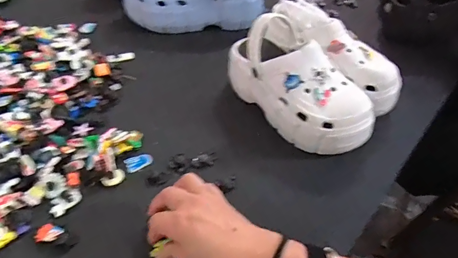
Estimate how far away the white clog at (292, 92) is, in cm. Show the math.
Endpoints: (242, 38), (359, 147)
Real span ≈ 23.5 cm
Span in pixels = sqrt((359 - 242)^2 + (147 - 38)^2) = 160 px
Focal length ≈ 370 px
Depth = focal length * real span / span in pixels = 370 * 23.5 / 160 = 54.3 cm
